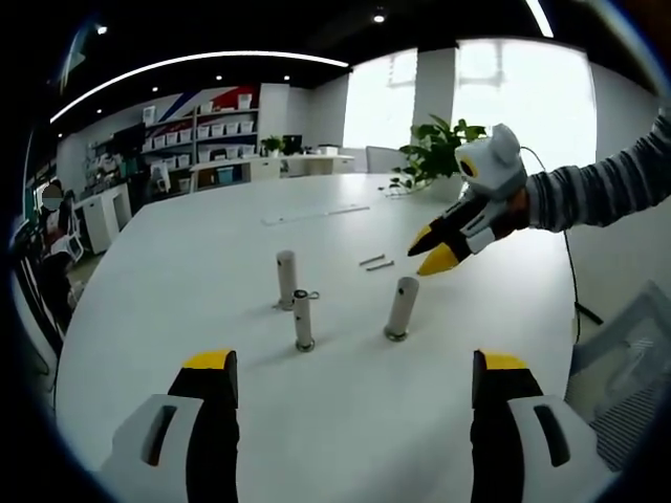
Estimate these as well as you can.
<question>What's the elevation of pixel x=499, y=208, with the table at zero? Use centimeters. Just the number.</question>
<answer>13.3</answer>
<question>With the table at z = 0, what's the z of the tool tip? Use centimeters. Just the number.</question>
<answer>6.3</answer>
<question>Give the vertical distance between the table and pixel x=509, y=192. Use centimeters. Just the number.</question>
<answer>15.3</answer>
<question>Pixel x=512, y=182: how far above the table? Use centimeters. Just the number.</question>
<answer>16.6</answer>
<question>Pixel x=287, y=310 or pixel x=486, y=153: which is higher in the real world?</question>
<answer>pixel x=486, y=153</answer>
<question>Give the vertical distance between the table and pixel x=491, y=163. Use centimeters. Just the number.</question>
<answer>17.8</answer>
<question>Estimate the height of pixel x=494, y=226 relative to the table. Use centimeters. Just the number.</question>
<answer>11.2</answer>
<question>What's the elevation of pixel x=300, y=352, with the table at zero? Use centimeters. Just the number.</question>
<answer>0.0</answer>
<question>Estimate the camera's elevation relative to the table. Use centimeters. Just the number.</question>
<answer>16.9</answer>
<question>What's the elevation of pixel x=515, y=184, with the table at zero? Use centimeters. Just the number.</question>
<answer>16.4</answer>
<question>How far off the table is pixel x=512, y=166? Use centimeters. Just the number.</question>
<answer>18.3</answer>
